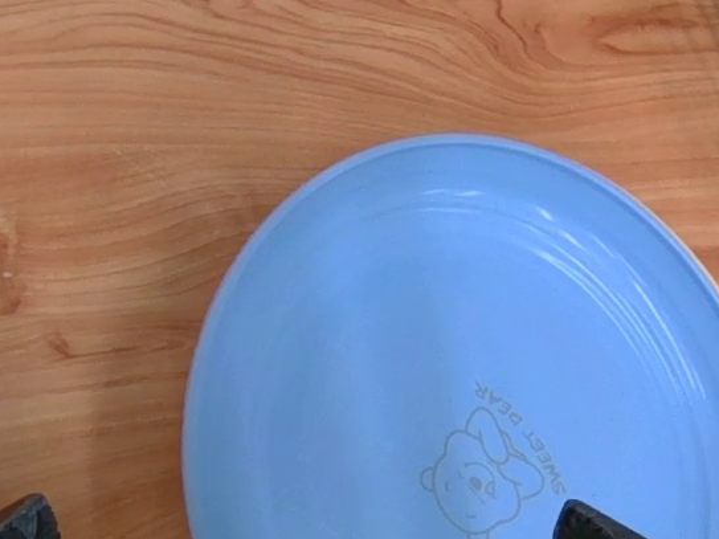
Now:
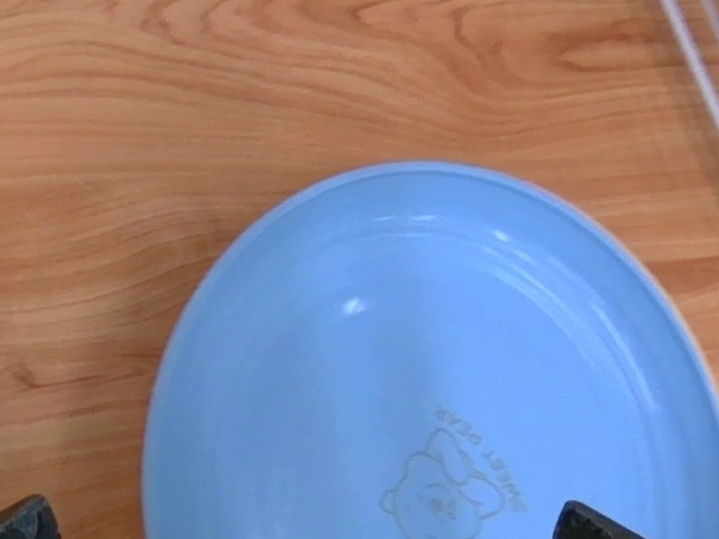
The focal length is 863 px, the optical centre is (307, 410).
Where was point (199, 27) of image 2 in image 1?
[239, 1]
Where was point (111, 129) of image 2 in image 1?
[151, 100]
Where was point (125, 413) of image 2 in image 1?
[160, 386]
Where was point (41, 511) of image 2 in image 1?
on the gripper
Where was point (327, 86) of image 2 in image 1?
[367, 63]
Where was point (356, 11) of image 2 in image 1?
out of view
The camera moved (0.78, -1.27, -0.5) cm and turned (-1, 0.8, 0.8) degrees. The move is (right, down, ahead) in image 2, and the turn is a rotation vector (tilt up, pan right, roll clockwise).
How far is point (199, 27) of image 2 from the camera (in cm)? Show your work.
Same point in image 1: (239, 1)
Lens distortion: small
With the camera's turn undone = (239, 1) rotated by (1, -0.8, -0.8) degrees = (220, -17)
Disparity in y = -17 - 27 = -44 px
Pixels from centre = -17 - 410 = -427 px
Depth = (focal length * move down - pixels from centre * move ahead) / disparity = (863 * (-1.27) - (-427) * (-0.5)) / (-44) = (-1096.01 - 213.5) / (-44) = -1309.51 / (-44) = 29.8 cm
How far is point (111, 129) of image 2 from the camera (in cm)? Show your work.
Same point in image 1: (151, 100)
Lens distortion: small
With the camera's turn undone = (151, 100) rotated by (1, -0.8, -0.8) degrees = (133, 84)
Disparity in y = 84 - 129 = -45 px
Pixels from centre = 84 - 410 = -326 px
Depth = (focal length * move down - pixels from centre * move ahead) / disparity = (863 * (-1.27) - (-326) * (-0.5)) / (-45) = (-1096.01 - 163) / (-45) = -1259.01 / (-45) = 28.0 cm
